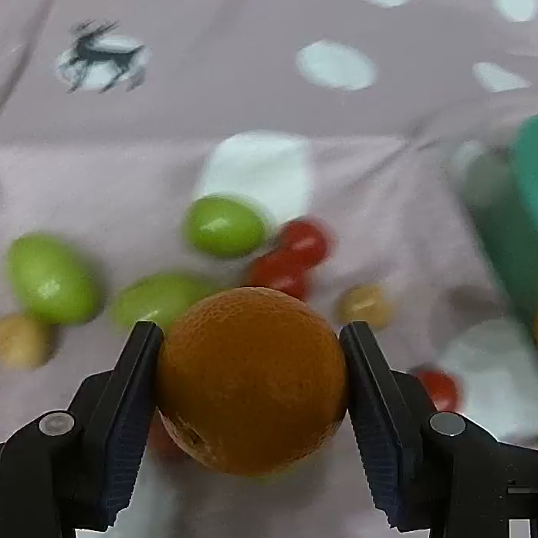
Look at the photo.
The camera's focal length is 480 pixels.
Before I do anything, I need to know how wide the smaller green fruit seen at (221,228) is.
4.2 cm
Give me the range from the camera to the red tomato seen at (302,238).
24.9 cm from the camera.
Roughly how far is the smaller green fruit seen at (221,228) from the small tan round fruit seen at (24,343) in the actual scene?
It's about 11.1 cm.
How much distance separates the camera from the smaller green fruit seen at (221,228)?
Maybe 23.9 cm.
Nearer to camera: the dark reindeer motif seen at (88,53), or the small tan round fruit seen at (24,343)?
The small tan round fruit is nearer the lens.
